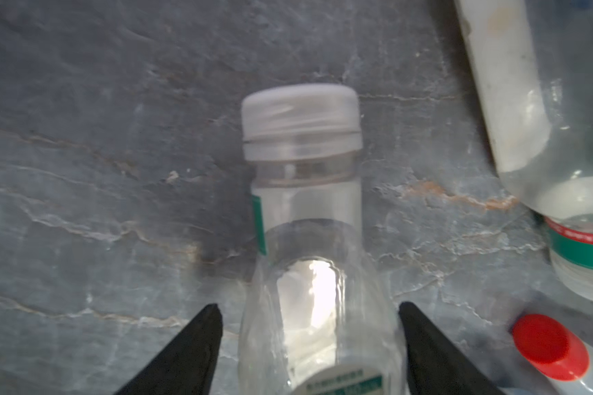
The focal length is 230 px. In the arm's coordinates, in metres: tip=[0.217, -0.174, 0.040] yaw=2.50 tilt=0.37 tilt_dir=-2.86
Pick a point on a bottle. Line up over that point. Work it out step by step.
Bottle: pixel (552, 347)
Spot straight below the gripper: (291, 278)
Offset right in the image ≈ 0.161 m
Offset up in the image ≈ -0.052 m
Image right, in the arm's axes = (cos(yaw), sin(yaw)) = (cos(2.50), sin(2.50)) = (-0.801, 0.598)
Image up, in the arm's axes = (-sin(yaw), cos(yaw)) = (-0.598, -0.801)
Move = offset right * image right + offset up * image up = 0.161 * (-0.801, 0.598) + (-0.052) * (-0.598, -0.801) = (-0.098, 0.138) m
Goal = tip + move = (0.217, -0.174) + (-0.098, 0.138) = (0.119, -0.036) m
Distance to move = sqrt((-0.098)^2 + 0.138^2) = 0.169 m
Lined up to begin with (within 0.02 m)? 0.169 >= 0.02, so no
